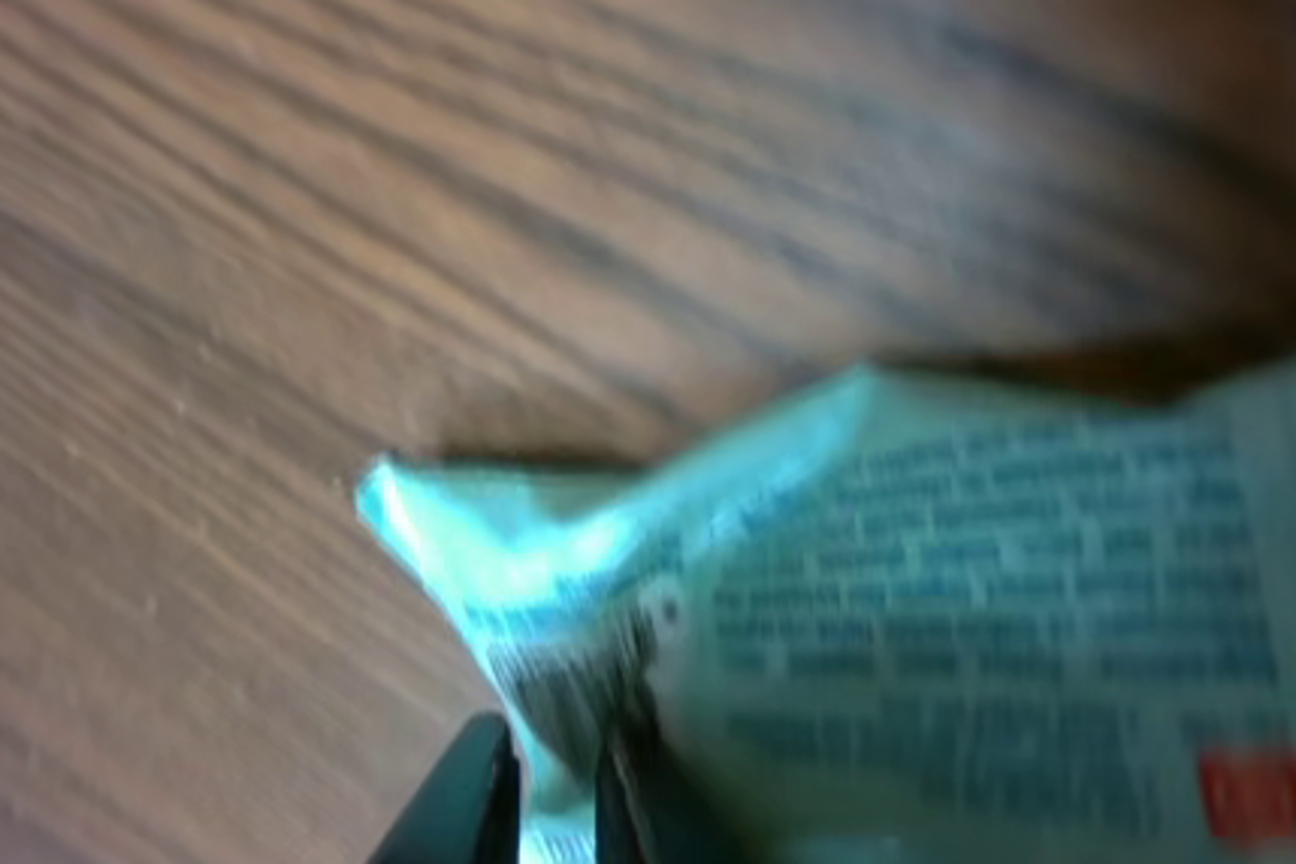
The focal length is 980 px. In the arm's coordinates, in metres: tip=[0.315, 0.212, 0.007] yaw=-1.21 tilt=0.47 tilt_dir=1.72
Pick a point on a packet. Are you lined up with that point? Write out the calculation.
Packet: at (1070, 657)
Going straight down, the gripper lands at: (562, 759)
Error right in the image ≈ 0.042 m
Error up in the image ≈ 0.023 m
Image right, in the arm's axes = (cos(yaw), sin(yaw)) = (cos(-1.21), sin(-1.21)) = (0.353, -0.936)
Image up, in the arm's axes = (-sin(yaw), cos(yaw)) = (0.936, 0.353)
Move = error right × image right + error up × image up = 0.042 × (0.353, -0.936) + 0.023 × (0.936, 0.353) = (0.036, -0.031) m
Goal = tip + move = (0.315, 0.212) + (0.036, -0.031) = (0.351, 0.181) m
Length of the move = √(0.036² + (-0.031)²) = 0.048 m
Lined up (within 0.02 m)? 0.048 ≥ 0.02, so no
